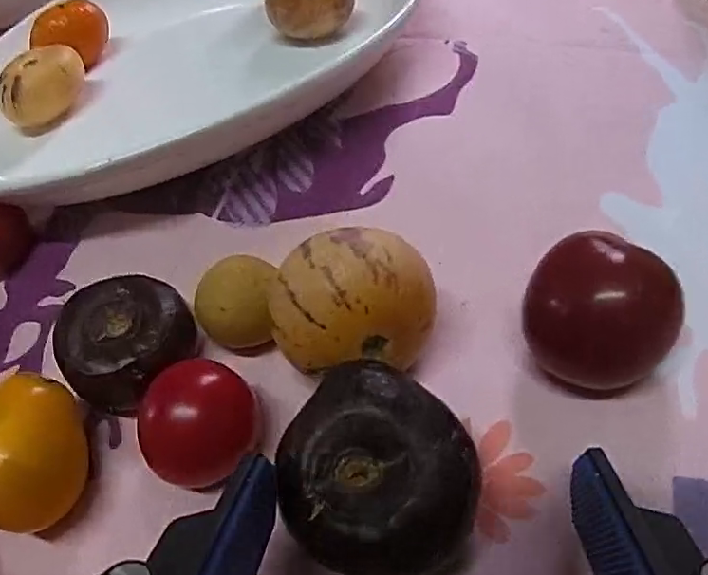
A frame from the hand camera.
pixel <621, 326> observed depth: 0.12 m
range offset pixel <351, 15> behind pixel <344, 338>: 0.13 m
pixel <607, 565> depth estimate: 0.09 m
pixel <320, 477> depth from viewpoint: 0.12 m
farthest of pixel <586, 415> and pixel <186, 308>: pixel <186, 308>
